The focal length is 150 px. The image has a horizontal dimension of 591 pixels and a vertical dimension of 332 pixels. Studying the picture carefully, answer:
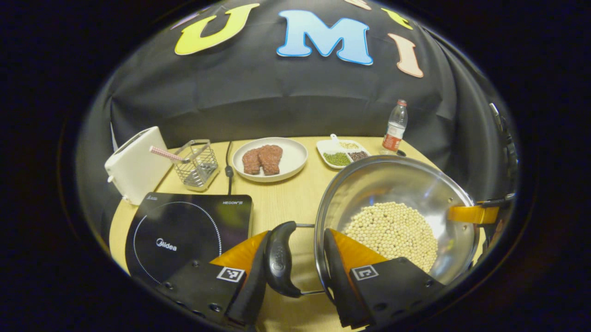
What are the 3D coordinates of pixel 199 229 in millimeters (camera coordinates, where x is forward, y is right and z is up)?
(179, -154, -111)

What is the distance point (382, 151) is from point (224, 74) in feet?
2.061

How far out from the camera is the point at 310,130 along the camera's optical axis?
1.795 feet

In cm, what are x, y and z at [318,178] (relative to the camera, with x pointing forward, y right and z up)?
(36.9, 5.7, -2.8)

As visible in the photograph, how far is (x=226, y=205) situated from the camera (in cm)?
22.8

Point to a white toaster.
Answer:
[135,166]

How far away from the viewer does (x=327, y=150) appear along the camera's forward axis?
1.490 ft

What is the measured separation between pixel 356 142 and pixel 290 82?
0.338 metres

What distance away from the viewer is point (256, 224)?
254mm

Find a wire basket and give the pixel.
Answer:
(199, 163)

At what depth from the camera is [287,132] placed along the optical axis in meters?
0.543

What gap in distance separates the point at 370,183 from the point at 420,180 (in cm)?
11.2

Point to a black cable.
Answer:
[228, 168]

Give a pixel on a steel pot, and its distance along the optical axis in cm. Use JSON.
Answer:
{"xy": [392, 184], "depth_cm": 22.1}

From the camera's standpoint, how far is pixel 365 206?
0.218 meters

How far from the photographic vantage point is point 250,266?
0.234ft

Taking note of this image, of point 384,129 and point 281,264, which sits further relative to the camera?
point 384,129

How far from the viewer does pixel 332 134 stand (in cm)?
54.7

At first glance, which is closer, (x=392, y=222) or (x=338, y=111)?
(x=392, y=222)

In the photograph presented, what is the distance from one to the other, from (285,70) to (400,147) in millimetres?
567

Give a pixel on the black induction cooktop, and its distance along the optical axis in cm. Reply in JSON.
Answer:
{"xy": [184, 230], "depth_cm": 17.2}

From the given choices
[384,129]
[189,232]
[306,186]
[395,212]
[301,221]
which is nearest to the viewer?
[189,232]
